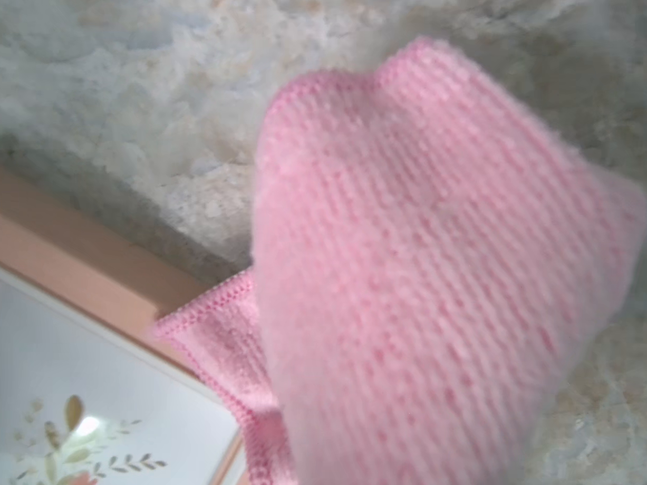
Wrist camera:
nearest to cam (the spot at (50,183)|the spot at (220,38)) - the spot at (220,38)
estimated 3D distance, the spot at (149,389) to the spot at (71,284) - 0.040 metres
estimated depth of the spot at (112,293) - 0.111 metres
sensor-to-spot at (71,284) distance - 0.113 metres
